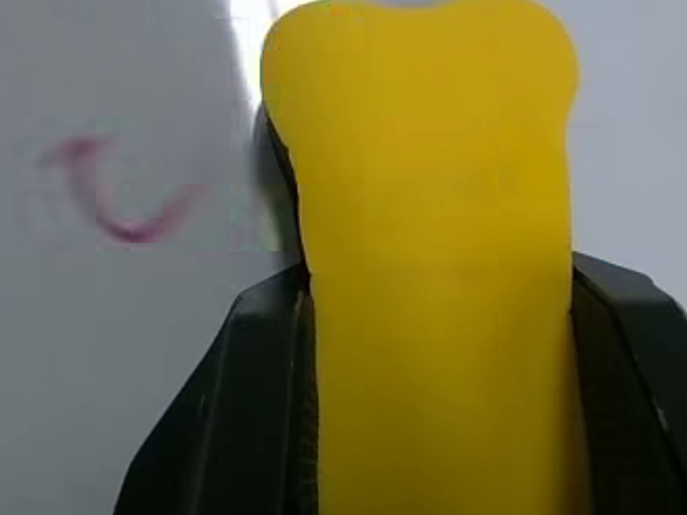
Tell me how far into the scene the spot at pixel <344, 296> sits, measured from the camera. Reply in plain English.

The image puts the spot at pixel <344, 296> at a depth of 8.8 centimeters.

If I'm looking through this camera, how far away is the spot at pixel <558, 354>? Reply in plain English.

The camera is separated from the spot at pixel <558, 354> by 8.7 centimeters.

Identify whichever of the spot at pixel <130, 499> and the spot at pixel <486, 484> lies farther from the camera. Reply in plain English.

Between the spot at pixel <486, 484> and the spot at pixel <130, 499>, the one that lies farther from the camera is the spot at pixel <486, 484>.

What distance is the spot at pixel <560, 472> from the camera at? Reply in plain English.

Seen from the camera, the spot at pixel <560, 472> lies at a depth of 8.6 centimeters.

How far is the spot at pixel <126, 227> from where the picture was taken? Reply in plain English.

The distance from the camera to the spot at pixel <126, 227> is 10.3 centimeters.

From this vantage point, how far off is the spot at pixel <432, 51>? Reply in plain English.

Measured from the camera, the spot at pixel <432, 51> is 9.3 centimeters away.

